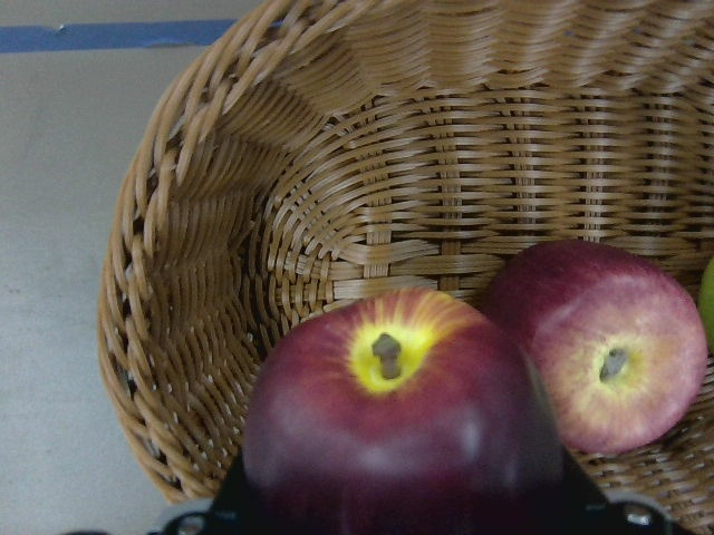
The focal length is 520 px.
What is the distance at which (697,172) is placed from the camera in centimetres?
23.9

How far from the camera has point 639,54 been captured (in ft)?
0.670

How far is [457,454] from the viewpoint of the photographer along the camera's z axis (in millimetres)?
122

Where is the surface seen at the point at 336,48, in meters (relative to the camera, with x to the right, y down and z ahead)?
(-0.008, -0.072, 0.170)

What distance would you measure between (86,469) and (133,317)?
4.84 inches

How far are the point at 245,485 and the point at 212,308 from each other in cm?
9.8

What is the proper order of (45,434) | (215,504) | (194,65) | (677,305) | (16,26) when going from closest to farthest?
(215,504) < (194,65) < (677,305) < (16,26) < (45,434)

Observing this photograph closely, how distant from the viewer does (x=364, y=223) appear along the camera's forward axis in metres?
0.228

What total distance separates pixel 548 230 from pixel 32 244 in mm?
224

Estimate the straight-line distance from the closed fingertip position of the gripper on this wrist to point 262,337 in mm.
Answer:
97

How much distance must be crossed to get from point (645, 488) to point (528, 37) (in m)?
0.215

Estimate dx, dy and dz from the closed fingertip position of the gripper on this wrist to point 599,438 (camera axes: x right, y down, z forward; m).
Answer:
(0.072, 0.002, 0.020)

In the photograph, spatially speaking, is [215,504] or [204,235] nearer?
[215,504]

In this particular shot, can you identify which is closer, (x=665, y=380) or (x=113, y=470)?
(x=665, y=380)

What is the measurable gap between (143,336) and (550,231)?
0.575 ft

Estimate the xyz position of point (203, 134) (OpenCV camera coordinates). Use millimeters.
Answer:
(-47, -40, 156)

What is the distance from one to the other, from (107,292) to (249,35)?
90mm

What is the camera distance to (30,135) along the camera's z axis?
21.0 centimetres

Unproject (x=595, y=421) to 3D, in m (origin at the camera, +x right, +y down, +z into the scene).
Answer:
(0.081, 0.053, 0.178)

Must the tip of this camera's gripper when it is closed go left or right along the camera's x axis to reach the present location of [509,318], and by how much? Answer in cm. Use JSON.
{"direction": "right", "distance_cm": 4.4}

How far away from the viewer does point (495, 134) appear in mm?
225

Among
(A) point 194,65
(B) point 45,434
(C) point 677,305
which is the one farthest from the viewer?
(B) point 45,434

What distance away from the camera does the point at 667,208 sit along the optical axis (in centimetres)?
24.2

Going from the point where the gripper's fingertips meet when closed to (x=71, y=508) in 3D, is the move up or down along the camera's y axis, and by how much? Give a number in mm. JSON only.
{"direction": "down", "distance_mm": 57}

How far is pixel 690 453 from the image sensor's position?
26.1 centimetres

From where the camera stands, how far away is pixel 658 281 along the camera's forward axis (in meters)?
0.178
